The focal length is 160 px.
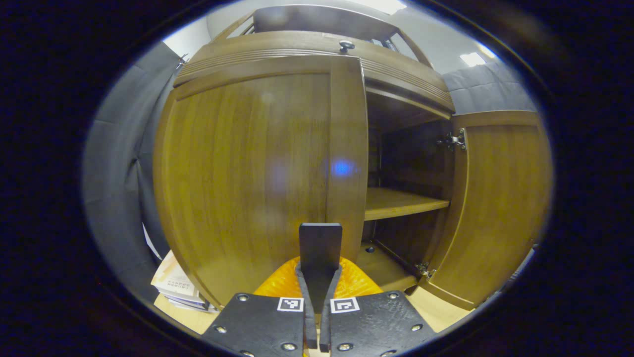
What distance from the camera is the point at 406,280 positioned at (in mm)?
338

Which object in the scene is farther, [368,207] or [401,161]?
[401,161]

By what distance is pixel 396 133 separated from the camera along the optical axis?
1.633 feet

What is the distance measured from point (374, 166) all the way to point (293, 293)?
2.035 ft

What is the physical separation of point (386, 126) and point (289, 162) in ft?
1.47

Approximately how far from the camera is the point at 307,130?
0.14 m

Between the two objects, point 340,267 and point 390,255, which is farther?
point 390,255

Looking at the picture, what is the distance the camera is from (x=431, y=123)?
1.053 ft

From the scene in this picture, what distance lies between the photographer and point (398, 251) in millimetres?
461

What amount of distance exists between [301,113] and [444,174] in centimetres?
36.9

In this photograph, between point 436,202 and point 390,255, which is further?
point 390,255

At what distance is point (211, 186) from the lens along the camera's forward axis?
147 mm

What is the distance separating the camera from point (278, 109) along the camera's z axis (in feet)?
0.46

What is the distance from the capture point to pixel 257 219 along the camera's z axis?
153mm

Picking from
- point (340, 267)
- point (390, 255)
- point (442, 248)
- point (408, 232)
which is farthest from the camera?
point (390, 255)

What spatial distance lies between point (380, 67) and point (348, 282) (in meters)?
0.36

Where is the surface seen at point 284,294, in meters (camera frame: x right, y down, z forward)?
(-0.020, 0.080, 0.072)

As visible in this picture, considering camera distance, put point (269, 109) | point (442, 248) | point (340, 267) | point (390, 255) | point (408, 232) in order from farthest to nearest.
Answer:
point (390, 255) → point (408, 232) → point (442, 248) → point (269, 109) → point (340, 267)

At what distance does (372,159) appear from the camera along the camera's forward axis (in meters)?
0.62

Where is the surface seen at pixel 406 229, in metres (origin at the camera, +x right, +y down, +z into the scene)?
(0.298, 0.187, 0.443)

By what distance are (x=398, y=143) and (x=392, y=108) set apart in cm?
23.3

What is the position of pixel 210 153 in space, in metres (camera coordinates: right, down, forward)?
(-0.117, -0.032, 0.143)

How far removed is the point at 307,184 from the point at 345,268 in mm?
93
